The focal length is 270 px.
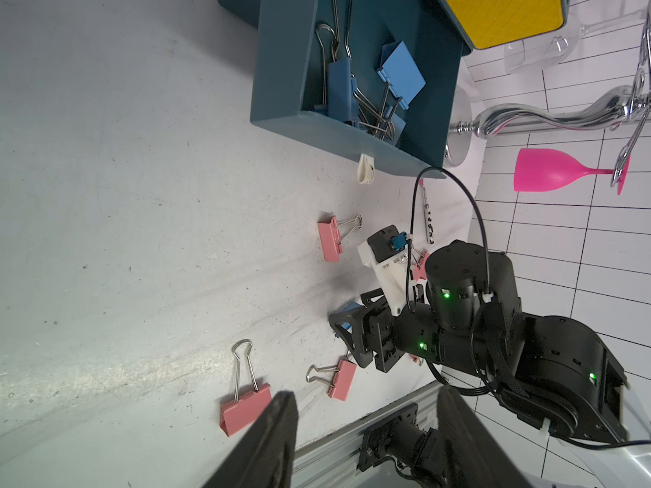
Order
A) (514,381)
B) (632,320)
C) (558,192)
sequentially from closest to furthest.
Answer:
1. (514,381)
2. (632,320)
3. (558,192)

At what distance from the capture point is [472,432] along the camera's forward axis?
67 mm

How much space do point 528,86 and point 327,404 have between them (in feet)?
2.561

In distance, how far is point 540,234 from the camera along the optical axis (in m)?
0.669

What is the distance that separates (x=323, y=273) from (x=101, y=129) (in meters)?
0.246

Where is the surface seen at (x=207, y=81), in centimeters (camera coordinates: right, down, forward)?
(-9.6, -12.7, 24.4)

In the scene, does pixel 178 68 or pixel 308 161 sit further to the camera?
pixel 308 161

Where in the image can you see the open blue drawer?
[336,135]

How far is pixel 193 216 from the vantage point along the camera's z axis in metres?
0.252

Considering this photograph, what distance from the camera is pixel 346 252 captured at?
39.4 cm

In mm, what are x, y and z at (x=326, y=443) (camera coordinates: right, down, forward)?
(4, 286, 422)

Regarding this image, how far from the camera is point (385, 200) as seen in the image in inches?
17.42

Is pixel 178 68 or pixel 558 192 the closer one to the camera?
pixel 178 68

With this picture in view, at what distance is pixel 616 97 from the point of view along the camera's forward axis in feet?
1.178

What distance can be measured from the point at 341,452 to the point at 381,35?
0.553 metres

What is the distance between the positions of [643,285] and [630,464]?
57.2 cm

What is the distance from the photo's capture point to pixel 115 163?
21.3cm

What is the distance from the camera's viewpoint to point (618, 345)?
528 mm
